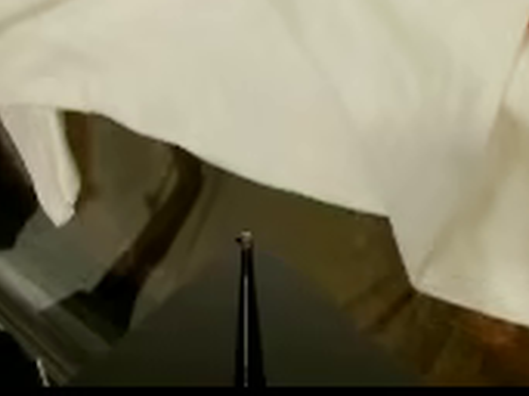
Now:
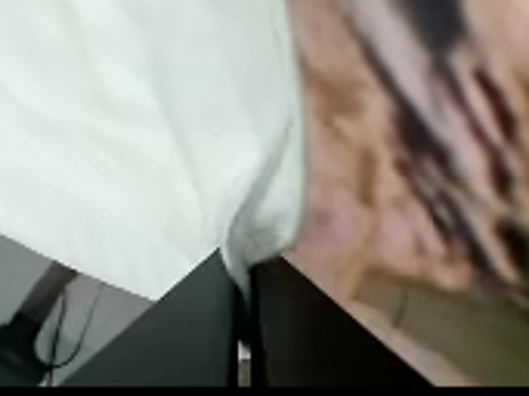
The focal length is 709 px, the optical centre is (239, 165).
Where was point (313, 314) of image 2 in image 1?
on the gripper
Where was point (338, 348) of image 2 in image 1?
on the gripper
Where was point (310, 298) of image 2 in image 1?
on the gripper
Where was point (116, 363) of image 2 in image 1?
on the gripper
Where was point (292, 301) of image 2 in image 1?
on the gripper
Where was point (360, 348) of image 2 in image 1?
on the gripper
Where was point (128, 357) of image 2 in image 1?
on the gripper
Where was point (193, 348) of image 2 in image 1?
on the gripper
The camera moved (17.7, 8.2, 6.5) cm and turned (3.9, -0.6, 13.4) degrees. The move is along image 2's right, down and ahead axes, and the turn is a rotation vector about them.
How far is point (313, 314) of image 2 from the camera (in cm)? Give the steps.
In image 1: it moves with the camera, so can't triangulate
Estimated depth ≈ 14.7 cm
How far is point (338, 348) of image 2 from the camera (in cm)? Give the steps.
In image 1: it moves with the camera, so can't triangulate
Estimated depth ≈ 13.3 cm
